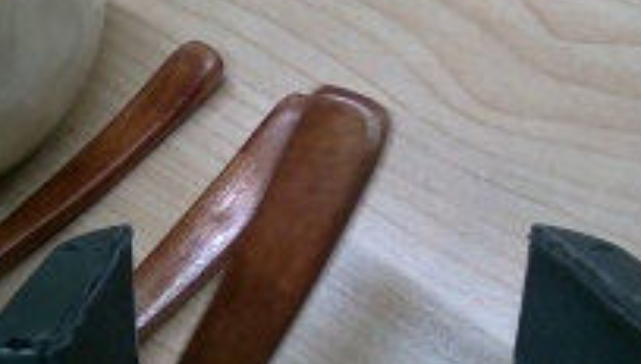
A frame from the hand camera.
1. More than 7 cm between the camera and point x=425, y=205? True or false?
True.
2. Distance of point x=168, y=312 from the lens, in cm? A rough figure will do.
13
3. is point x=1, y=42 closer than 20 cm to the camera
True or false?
True.
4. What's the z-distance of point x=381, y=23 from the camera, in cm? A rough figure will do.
17
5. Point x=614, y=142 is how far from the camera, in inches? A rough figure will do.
6
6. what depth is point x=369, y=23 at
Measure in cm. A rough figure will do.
18
